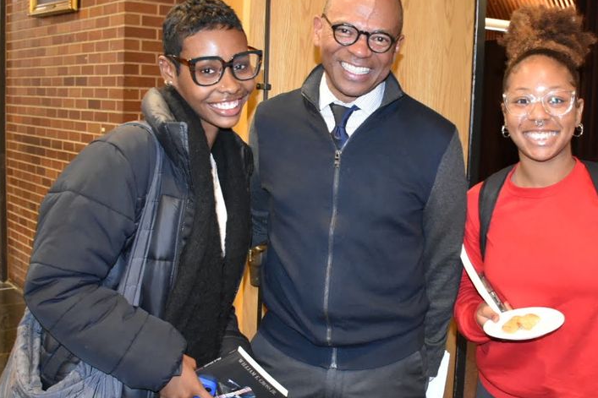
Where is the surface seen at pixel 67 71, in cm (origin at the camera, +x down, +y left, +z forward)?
(-87, 157, 524)

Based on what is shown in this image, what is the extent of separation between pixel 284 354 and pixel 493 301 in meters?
0.55

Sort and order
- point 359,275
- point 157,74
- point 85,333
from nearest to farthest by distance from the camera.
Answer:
point 85,333, point 359,275, point 157,74

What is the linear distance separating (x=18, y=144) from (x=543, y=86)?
17.0ft

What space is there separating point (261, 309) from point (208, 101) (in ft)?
3.81

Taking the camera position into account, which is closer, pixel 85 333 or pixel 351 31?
pixel 85 333

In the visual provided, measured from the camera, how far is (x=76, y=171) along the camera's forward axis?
59.2 inches

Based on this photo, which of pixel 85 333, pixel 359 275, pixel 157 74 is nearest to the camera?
pixel 85 333

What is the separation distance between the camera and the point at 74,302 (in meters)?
1.47

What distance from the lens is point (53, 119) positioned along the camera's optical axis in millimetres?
5477

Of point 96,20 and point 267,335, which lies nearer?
point 267,335

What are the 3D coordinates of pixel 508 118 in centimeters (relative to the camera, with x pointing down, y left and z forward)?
(-20, -52, 186)

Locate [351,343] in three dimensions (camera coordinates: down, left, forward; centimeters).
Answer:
(36, -13, 186)

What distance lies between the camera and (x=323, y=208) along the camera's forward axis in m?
1.88

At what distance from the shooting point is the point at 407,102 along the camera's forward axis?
78.9 inches

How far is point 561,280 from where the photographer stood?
1762 millimetres

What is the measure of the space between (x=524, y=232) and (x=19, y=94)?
5.17 metres

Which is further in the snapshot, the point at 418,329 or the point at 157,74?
the point at 157,74

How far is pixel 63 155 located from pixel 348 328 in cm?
394

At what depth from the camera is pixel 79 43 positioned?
505 centimetres

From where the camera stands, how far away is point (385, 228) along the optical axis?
1.88 meters

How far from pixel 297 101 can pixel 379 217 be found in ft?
1.29

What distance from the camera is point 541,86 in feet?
5.94
